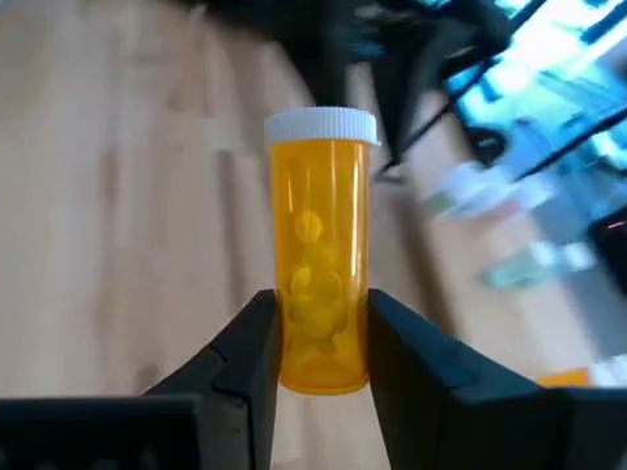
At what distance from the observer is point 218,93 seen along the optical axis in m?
0.452

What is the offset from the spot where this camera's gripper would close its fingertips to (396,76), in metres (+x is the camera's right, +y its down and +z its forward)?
(0.041, -0.103, 0.120)

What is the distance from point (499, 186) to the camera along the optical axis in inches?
17.06

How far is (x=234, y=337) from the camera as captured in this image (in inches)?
3.02

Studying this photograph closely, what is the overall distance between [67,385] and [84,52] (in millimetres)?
306

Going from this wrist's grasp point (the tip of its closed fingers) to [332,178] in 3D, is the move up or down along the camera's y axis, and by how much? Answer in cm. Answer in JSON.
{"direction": "up", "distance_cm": 3.1}

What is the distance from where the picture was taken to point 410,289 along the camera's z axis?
0.450 m

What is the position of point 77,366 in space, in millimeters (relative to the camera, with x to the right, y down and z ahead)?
(-151, 84, 260)

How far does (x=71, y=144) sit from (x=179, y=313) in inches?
6.60

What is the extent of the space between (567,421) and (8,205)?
34.5 cm

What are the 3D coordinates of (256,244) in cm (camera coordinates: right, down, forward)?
(-5.1, 0.9, 37.8)

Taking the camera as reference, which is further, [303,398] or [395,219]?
[395,219]

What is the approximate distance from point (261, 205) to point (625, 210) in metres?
2.811

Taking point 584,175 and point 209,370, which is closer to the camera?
point 209,370

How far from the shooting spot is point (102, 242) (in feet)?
1.008

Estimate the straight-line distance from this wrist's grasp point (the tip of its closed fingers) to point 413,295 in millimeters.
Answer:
355

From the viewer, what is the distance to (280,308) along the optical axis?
0.097 metres

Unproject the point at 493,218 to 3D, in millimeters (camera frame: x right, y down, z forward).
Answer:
(205, -19, 502)

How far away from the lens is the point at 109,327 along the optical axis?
0.280m

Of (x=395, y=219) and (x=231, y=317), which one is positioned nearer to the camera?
(x=231, y=317)

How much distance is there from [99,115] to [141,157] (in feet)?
0.175

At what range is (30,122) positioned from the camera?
324 mm

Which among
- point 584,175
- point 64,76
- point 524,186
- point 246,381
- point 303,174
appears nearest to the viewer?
point 246,381

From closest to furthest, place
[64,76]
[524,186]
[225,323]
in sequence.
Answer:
[225,323] → [64,76] → [524,186]

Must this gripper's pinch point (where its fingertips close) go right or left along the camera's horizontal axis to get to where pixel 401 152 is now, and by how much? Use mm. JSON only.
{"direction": "right", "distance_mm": 45}

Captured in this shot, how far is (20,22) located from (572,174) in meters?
3.348

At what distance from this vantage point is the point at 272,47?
54.3 centimetres
